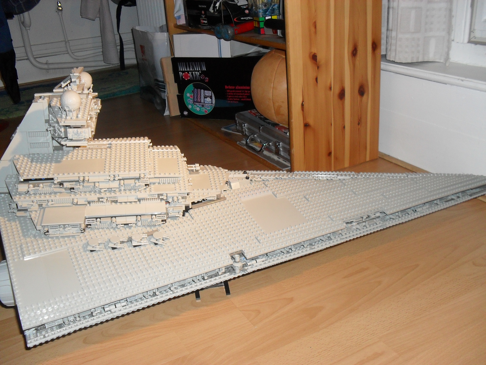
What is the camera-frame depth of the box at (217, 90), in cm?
198.5
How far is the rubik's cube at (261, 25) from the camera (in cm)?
149.9
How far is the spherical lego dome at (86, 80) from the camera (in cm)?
90.5
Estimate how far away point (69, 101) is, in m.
0.776
